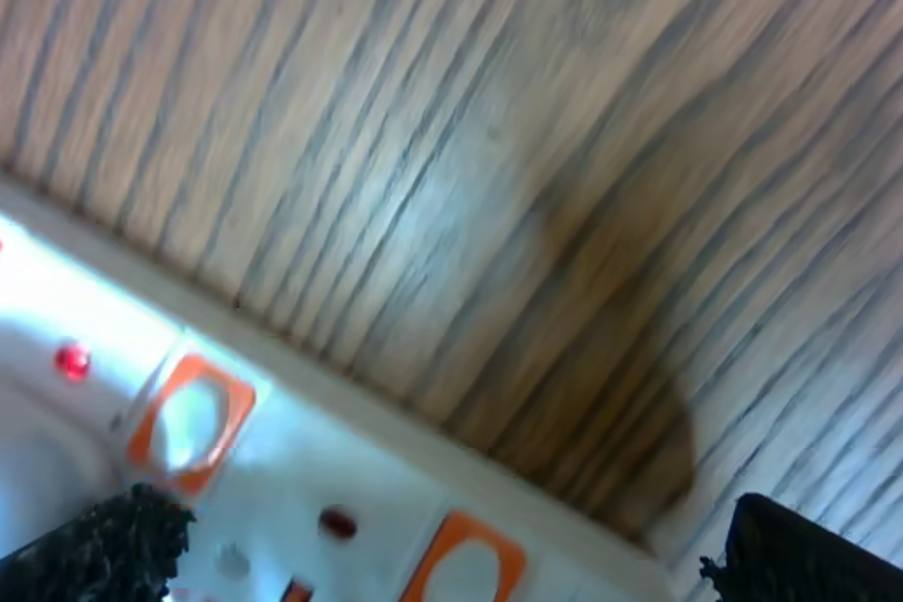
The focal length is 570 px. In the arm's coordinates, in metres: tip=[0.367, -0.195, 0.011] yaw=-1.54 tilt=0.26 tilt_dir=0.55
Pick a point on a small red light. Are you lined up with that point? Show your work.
Small red light: pixel (72, 356)
Where the gripper would land: (455, 515)
Error right in the image: about -0.067 m
Error up in the image: about 0.025 m
Image right, in the arm's axes = (cos(yaw), sin(yaw)) = (cos(-1.54), sin(-1.54)) = (0.031, -1.000)
Image up, in the arm's axes = (-sin(yaw), cos(yaw)) = (1.000, 0.031)
Move = error right * image right + error up * image up = -0.067 * (0.031, -1.000) + 0.025 * (1.000, 0.031) = (0.023, 0.068) m
New position = tip + move = (0.367, -0.195) + (0.023, 0.068) = (0.390, -0.127) m
Distance to move = sqrt(0.023^2 + 0.068^2) = 0.072 m
Lined up (within 0.02 m)? 0.072 >= 0.02, so no
